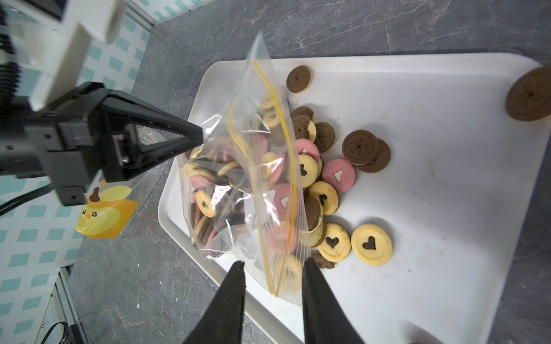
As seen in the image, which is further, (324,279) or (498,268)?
(498,268)

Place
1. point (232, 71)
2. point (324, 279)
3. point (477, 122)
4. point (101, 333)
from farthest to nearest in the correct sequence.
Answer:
point (101, 333), point (232, 71), point (477, 122), point (324, 279)

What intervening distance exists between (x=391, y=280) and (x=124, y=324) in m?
0.43

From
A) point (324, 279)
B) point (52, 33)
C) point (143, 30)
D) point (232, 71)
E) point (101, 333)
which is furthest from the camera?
point (143, 30)

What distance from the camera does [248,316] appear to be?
21.2 cm

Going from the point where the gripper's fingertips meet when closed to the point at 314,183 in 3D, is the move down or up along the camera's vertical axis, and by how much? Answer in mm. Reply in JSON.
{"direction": "up", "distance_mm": 35}

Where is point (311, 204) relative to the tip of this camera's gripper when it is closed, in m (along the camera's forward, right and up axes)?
(0.081, 0.036, 0.018)

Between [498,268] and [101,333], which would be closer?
[498,268]

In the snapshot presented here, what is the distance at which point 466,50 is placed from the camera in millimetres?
160

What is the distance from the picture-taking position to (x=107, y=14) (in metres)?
0.13

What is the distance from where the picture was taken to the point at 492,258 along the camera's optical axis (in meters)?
0.13

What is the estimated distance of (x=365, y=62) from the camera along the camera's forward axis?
0.649 ft

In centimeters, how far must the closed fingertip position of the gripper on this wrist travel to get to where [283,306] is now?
13.1

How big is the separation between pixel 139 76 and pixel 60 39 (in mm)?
502

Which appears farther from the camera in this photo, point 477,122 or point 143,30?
point 143,30

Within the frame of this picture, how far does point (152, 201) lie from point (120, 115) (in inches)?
10.21

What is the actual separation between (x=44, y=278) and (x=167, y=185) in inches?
21.96

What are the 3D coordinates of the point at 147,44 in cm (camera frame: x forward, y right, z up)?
(55.3, -35.2, 32.5)

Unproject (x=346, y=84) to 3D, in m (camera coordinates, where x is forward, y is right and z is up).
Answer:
(0.207, 0.082, 0.082)

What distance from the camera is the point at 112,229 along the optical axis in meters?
0.36

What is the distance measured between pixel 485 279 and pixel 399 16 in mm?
222

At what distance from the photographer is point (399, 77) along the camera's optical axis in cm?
18.0

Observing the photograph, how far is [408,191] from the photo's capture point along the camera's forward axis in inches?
6.30

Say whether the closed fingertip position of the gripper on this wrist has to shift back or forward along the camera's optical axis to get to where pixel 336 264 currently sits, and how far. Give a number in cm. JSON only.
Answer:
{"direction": "forward", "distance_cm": 8.3}

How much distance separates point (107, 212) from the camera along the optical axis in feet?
1.13

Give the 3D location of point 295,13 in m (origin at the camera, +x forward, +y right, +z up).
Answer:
(0.272, 0.035, 0.202)
